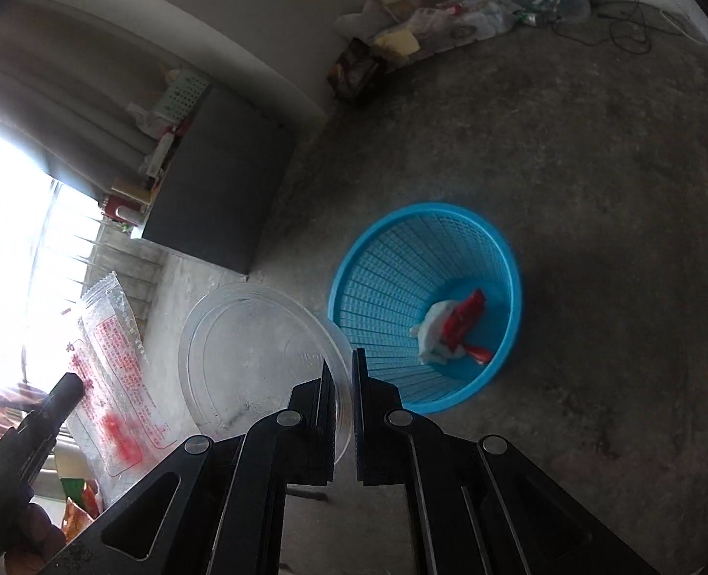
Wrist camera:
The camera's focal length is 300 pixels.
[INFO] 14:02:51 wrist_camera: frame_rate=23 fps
Q1. Taking depth into account, what's the distance between the point at (x=252, y=352) and the point at (x=142, y=115)? Give it in metres.
A1. 1.173

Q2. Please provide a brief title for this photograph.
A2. Gripper Above a Concrete Floor

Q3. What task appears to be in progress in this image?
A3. A clear plastic lid and a clear wrapper appear to be in the process of being discarded into a bin.

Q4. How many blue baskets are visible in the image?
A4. One

Q5. How much distance separates the camera from the point at (x=252, y=352)? Give it in metres.
A5. 0.143

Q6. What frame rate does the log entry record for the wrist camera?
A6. The log entry records a frame rate of 23 fps.

